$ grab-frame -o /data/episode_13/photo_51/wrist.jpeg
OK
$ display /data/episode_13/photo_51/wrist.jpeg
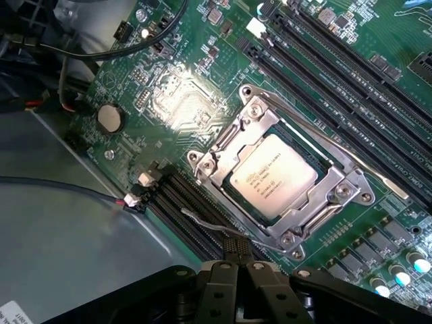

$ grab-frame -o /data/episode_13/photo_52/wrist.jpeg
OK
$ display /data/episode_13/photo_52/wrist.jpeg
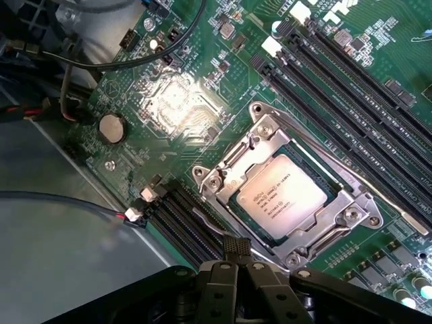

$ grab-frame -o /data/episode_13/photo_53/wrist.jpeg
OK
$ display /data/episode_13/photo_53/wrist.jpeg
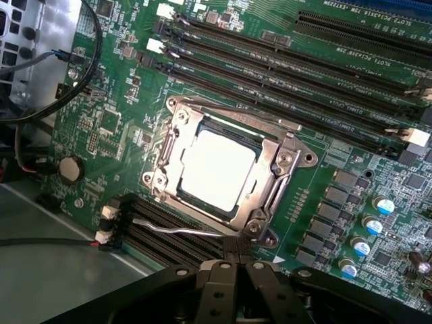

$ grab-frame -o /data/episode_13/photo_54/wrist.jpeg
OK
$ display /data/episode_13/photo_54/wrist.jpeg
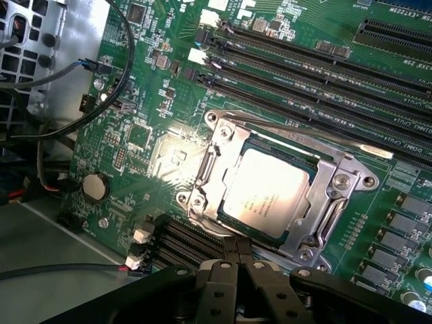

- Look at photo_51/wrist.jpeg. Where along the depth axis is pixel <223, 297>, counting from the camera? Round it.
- 3 inches
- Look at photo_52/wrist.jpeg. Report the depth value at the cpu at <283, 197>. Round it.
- 6 inches
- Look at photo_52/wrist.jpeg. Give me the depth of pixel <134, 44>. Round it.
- 7 inches
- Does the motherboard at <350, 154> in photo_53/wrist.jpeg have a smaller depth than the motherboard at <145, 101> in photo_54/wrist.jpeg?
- yes
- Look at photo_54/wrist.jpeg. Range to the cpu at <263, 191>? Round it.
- 6 inches
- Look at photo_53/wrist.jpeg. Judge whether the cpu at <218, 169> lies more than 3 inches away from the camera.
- yes
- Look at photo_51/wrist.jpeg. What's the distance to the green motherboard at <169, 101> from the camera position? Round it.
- 7 inches
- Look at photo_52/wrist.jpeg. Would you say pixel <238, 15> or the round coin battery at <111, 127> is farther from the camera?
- the round coin battery at <111, 127>
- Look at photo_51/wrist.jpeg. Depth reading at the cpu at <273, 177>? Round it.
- 6 inches
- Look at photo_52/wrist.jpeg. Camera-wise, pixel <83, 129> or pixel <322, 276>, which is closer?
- pixel <322, 276>
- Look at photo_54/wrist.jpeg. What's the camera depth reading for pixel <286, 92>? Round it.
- 6 inches
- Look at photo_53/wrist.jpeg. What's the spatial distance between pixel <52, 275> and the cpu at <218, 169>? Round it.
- 5 inches
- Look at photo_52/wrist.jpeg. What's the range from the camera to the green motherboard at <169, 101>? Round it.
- 7 inches
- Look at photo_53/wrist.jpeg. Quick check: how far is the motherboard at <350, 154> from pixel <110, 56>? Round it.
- 7 inches
